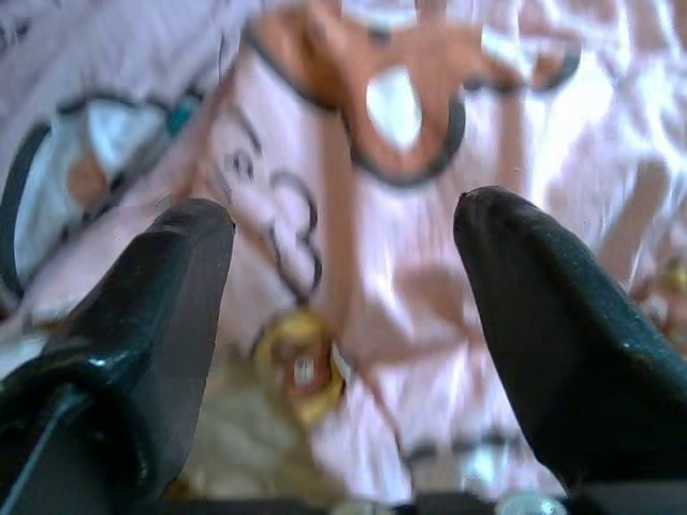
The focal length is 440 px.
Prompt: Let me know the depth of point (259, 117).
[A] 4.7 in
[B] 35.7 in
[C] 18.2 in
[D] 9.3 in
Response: [D] 9.3 in

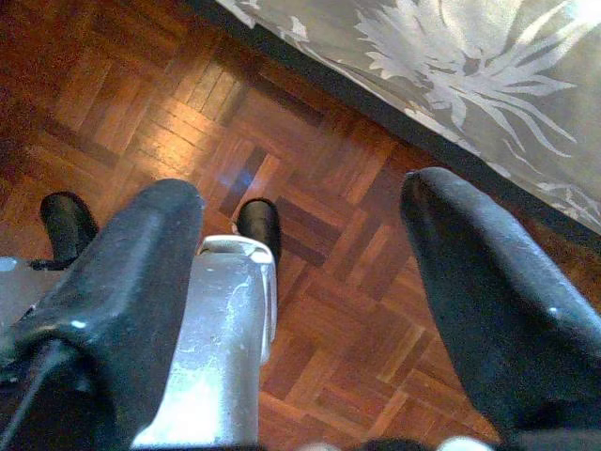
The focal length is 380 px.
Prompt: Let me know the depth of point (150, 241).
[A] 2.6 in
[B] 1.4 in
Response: [A] 2.6 in

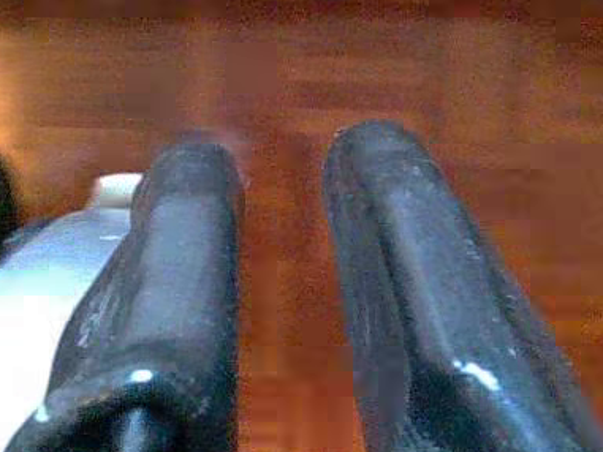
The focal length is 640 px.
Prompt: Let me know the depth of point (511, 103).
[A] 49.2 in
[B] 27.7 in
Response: [B] 27.7 in

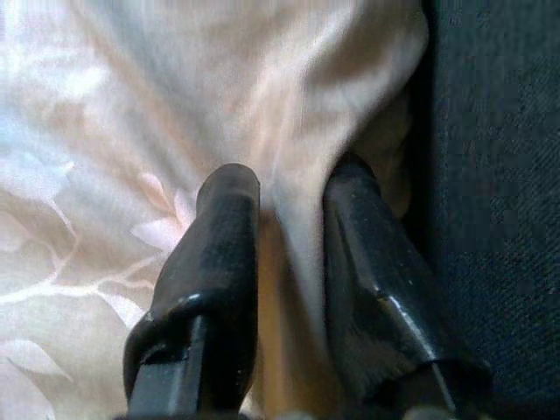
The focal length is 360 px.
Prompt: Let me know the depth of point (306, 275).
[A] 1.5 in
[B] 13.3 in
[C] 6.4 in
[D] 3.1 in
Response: [D] 3.1 in

